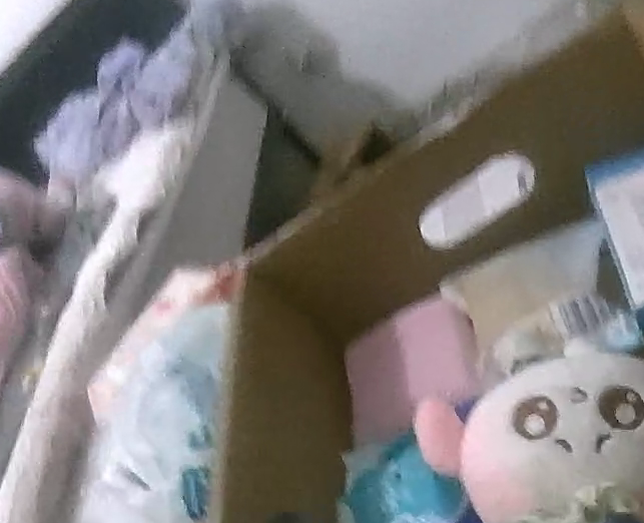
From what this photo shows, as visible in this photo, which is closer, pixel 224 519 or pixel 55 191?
pixel 224 519

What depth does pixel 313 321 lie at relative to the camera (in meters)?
0.496

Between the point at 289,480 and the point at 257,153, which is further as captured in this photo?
the point at 257,153

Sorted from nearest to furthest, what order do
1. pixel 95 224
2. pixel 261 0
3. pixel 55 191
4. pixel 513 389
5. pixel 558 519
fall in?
1. pixel 558 519
2. pixel 513 389
3. pixel 95 224
4. pixel 55 191
5. pixel 261 0

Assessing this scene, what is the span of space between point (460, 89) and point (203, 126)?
809mm

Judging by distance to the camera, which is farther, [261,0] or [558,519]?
[261,0]

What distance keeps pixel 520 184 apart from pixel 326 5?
1.752 metres

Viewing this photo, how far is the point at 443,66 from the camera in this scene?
7.035 feet

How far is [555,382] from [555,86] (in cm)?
21.3

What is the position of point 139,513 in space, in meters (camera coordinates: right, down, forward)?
(-0.104, 0.134, 0.388)

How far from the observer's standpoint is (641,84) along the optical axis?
0.414 metres

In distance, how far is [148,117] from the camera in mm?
1678

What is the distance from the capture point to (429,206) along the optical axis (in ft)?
1.511

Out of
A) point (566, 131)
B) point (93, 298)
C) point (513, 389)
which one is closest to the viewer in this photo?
point (513, 389)

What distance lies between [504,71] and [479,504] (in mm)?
1820

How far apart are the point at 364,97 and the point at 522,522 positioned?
2.056m

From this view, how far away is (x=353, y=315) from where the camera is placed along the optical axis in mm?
496

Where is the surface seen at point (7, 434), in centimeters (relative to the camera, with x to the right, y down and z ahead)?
(-42.5, 21.3, 91.6)

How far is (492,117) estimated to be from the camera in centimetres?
43.4

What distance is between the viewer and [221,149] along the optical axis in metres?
1.651

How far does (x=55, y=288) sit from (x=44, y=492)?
25.14 inches

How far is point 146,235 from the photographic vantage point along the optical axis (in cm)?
116.6

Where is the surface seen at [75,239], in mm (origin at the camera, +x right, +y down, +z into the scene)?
(-494, -52, 1447)
